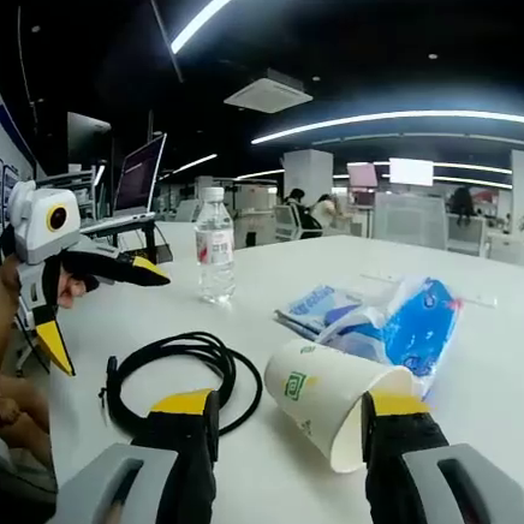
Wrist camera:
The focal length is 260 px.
Query: How long is the bottle from one end to the other?
Result: 176 millimetres.
Query: Looking at this photo, what's the depth of the white paper cup?
Result: 114 millimetres.
Query: From the camera's point of view, which is nearer: the bottle or the laptop?
Result: The bottle.
